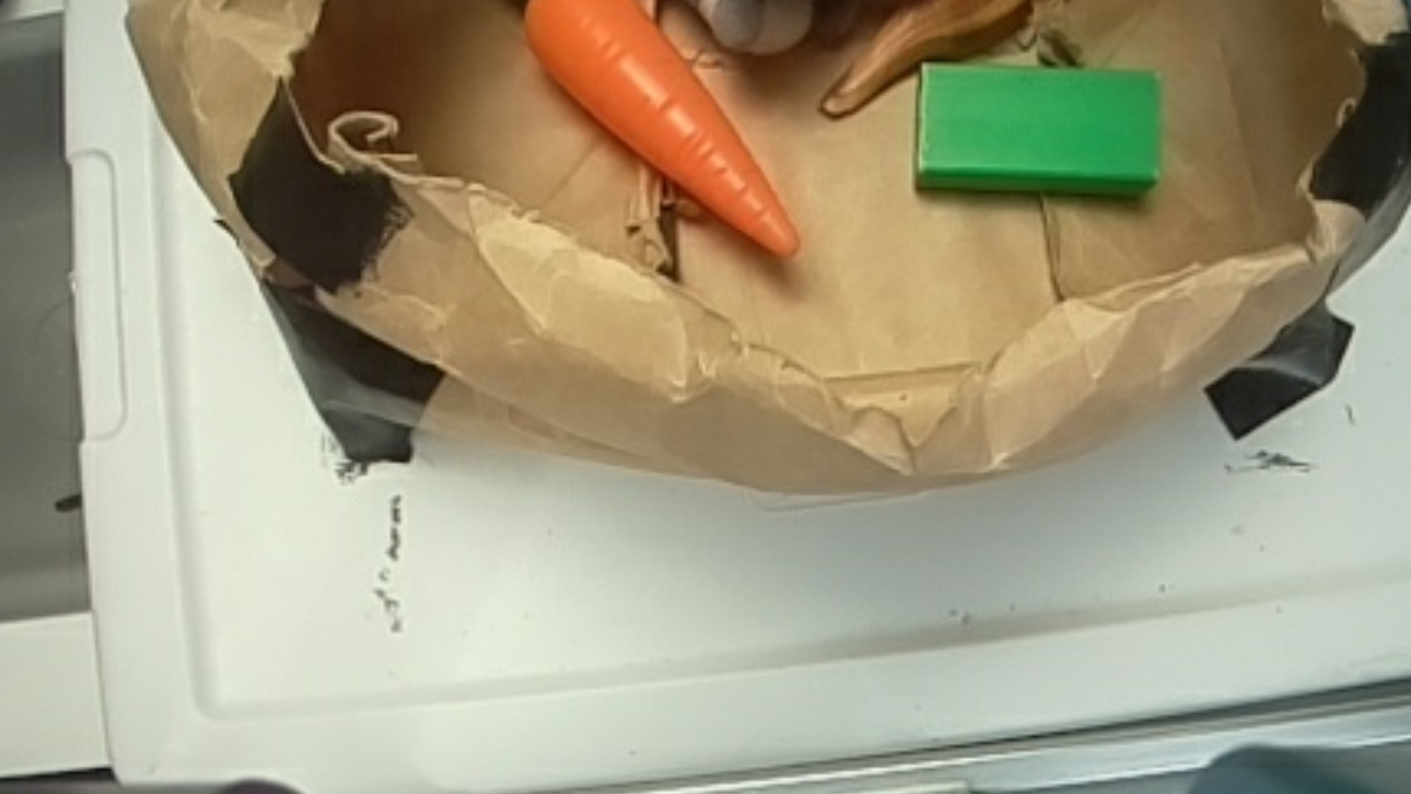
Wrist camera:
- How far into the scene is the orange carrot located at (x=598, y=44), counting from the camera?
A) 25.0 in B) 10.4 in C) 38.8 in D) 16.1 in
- B) 10.4 in
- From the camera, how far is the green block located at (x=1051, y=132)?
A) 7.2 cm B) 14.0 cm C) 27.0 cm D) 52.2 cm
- C) 27.0 cm
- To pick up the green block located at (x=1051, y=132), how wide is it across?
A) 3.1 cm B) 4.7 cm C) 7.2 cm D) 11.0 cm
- A) 3.1 cm
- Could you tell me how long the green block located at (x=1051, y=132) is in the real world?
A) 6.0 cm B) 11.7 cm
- A) 6.0 cm
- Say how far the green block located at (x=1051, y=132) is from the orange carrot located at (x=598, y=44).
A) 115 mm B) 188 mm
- A) 115 mm
